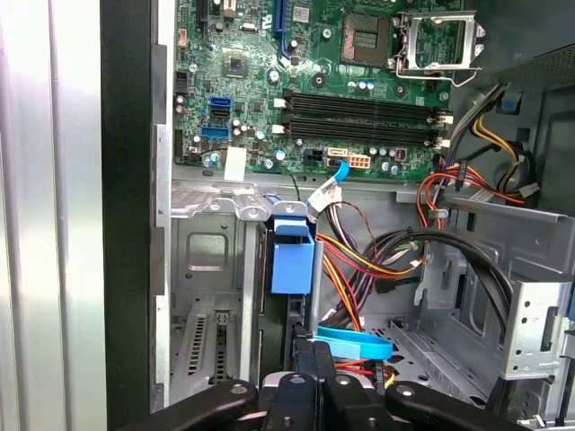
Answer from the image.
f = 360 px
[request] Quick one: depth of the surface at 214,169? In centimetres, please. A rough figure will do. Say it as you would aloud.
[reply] thirty-one centimetres
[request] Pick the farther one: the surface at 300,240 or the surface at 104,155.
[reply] the surface at 300,240
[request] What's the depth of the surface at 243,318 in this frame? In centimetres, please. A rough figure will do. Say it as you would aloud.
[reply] nineteen centimetres
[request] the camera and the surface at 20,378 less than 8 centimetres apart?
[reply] no
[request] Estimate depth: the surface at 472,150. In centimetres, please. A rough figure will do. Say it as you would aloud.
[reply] thirty-five centimetres
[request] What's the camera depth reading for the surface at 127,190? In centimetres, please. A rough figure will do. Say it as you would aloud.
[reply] fifteen centimetres
